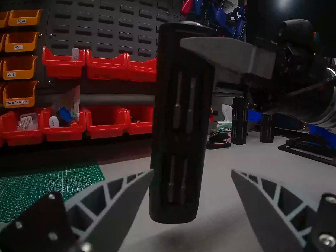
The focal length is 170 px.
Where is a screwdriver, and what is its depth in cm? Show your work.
Position in the image: (177, 133)
Opposite edges: (153, 122), (208, 125)
Size in the image = sqrt((208 - 153)**2 + (125 - 122)**2) = 55 px
Physical size ~ 5.4 cm
Distance from the camera = focal length * physical size / size in the image = 170 * 5.4 / 55 = 16.7 cm
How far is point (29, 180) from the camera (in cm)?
33.0
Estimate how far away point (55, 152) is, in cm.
52.3
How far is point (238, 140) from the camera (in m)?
0.73
